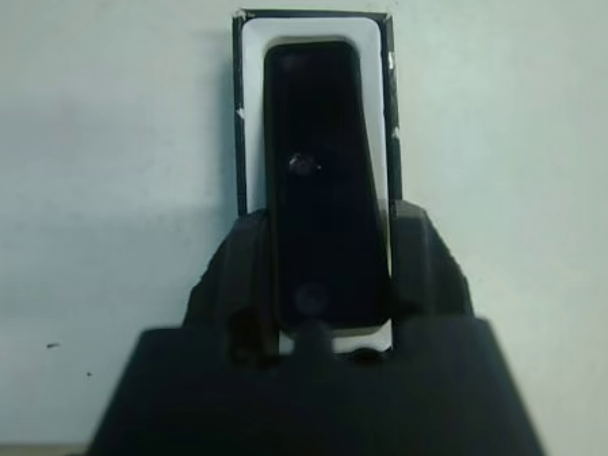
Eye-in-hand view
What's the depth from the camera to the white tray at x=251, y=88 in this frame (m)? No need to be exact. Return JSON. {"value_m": 0.12}
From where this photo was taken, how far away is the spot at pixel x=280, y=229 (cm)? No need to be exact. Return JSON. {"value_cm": 10}
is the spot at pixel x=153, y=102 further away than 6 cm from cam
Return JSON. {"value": true}
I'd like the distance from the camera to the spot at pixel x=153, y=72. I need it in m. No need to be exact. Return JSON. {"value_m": 0.14}
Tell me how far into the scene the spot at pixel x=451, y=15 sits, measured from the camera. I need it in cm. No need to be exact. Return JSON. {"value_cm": 15}
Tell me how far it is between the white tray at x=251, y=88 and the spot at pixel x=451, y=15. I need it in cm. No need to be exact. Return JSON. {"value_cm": 9}
